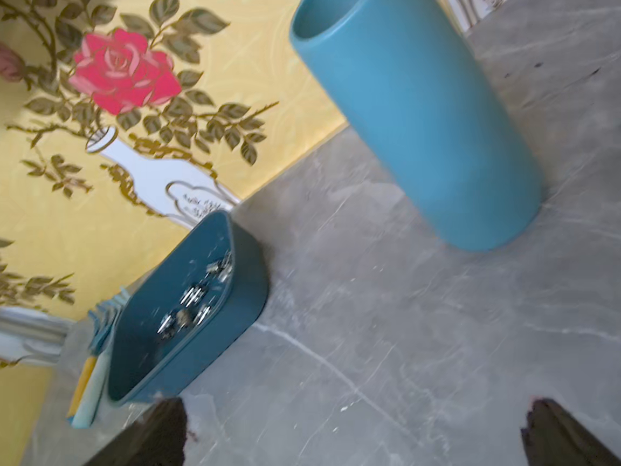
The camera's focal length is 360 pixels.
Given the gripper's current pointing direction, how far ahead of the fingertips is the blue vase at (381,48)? roughly 0.145 meters
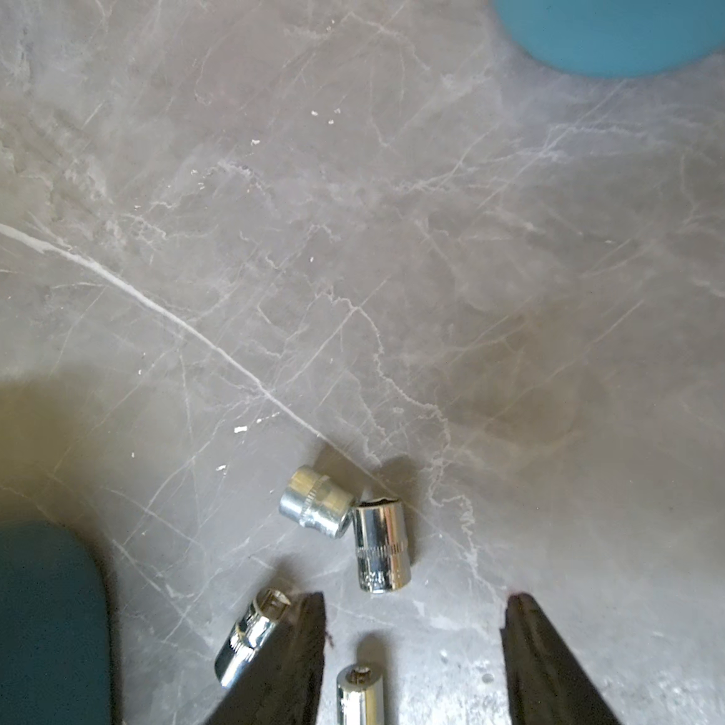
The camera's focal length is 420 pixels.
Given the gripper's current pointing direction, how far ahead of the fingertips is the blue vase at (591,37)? roughly 0.090 meters
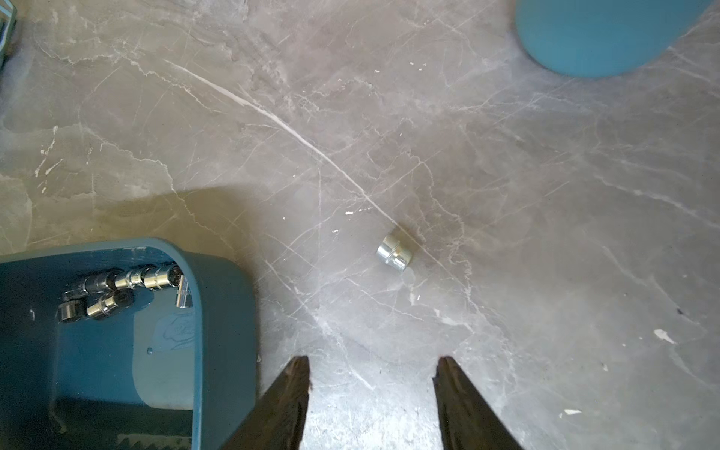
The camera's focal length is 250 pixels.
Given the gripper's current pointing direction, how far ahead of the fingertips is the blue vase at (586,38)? roughly 0.119 meters
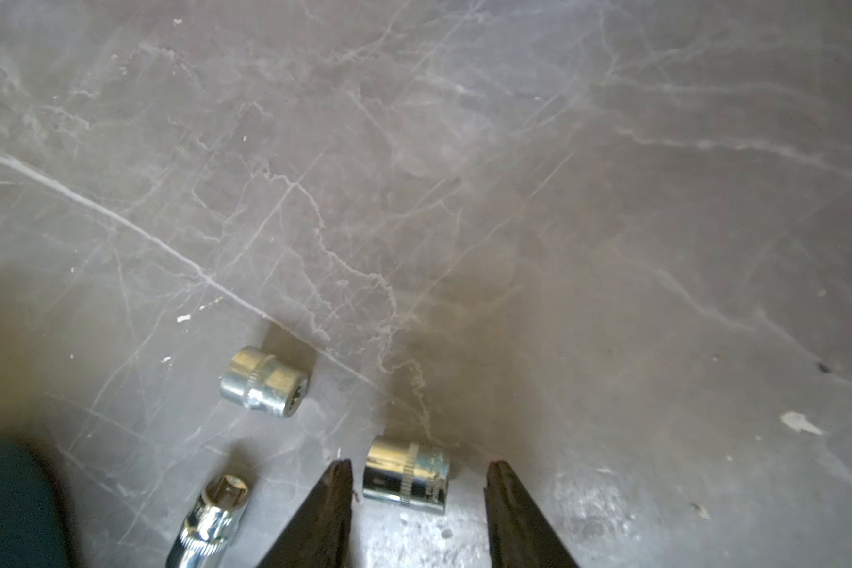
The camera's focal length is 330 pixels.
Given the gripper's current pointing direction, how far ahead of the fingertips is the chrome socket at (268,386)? roughly 0.020 meters
